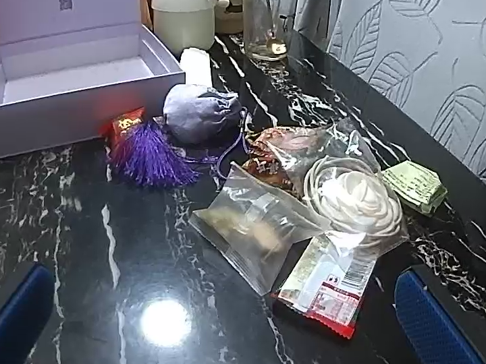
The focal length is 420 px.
camera-relative depth of the purple tassel versus the lilac box at column 77, row 58: closer or farther? closer
Hey, can you tell me if the purple tassel is wider than 110mm? Answer yes or no. no
vertically in the picture, does the lilac box at column 77, row 58 go down or up to reach the purple tassel? down
In this wrist photo, which way must the purple tassel be shifted sideways to sit at the horizontal centre? right
